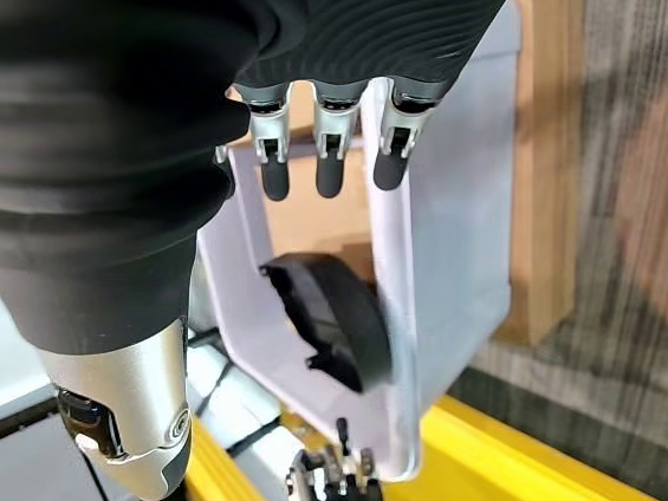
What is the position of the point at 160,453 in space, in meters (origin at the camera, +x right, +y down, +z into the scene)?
(-0.045, 0.053, 0.093)

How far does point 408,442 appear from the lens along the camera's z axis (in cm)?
36.0

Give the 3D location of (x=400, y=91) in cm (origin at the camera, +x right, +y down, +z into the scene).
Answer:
(2.1, -5.0, 11.9)

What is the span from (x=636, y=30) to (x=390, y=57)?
0.628 meters

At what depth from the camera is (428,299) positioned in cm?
35.0

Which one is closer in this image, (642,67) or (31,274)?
(31,274)

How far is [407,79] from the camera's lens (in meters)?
0.108

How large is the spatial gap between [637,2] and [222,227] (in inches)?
25.12

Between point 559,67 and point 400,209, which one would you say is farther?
point 559,67

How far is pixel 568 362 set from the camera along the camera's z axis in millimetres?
720

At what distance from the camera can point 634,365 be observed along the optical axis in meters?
0.640

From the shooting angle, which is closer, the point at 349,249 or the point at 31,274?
the point at 31,274

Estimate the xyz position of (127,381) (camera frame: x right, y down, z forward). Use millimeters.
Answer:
(-45, 29, 78)

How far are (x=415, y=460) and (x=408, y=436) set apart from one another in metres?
0.030

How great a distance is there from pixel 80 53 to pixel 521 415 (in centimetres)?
98.4

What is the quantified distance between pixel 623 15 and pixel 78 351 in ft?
2.344

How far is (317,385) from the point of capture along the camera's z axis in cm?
49.8

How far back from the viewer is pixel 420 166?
31.4 cm

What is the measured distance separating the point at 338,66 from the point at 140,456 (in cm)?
10.8

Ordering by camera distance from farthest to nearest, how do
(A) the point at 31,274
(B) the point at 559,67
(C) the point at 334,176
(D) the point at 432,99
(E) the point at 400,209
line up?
(B) the point at 559,67 → (E) the point at 400,209 → (C) the point at 334,176 → (D) the point at 432,99 → (A) the point at 31,274

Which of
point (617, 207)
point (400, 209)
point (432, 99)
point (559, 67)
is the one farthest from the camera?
point (617, 207)

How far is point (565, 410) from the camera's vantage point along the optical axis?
2.475ft

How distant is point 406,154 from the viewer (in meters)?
0.157
